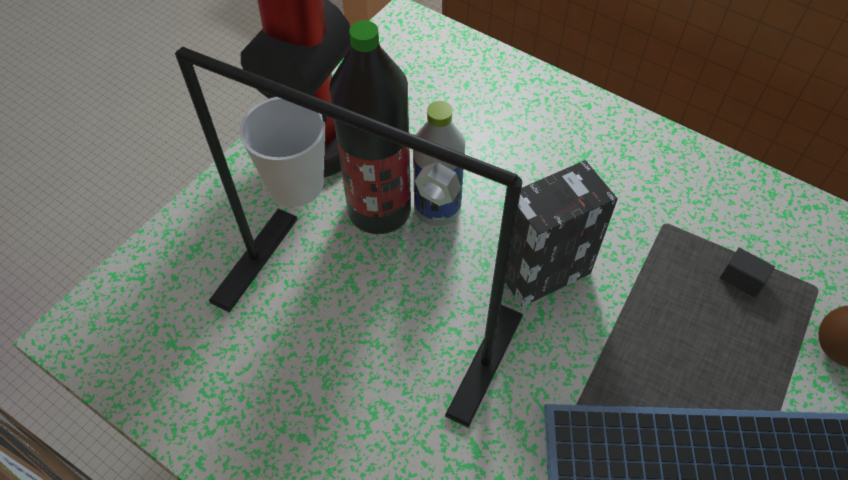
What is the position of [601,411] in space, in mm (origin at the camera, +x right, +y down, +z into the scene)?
(203, 196, 853)

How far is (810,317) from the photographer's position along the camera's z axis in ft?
3.07

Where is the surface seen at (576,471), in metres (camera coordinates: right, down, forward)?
(0.166, 0.252, 0.813)

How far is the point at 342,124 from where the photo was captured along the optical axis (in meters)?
0.84

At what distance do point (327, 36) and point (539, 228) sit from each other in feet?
1.16

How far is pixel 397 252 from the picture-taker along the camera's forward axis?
989mm

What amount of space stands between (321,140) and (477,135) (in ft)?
1.59

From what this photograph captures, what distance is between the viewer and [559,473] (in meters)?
0.81

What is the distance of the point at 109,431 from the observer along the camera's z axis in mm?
1515

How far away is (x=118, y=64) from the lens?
6.889 ft

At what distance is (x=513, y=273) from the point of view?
0.92 metres

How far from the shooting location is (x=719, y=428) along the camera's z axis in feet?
2.75

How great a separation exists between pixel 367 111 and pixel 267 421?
372 mm

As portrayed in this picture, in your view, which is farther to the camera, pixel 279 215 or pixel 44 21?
pixel 44 21

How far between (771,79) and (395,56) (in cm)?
58.3

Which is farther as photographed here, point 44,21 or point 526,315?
point 44,21

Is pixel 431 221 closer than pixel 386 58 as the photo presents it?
No
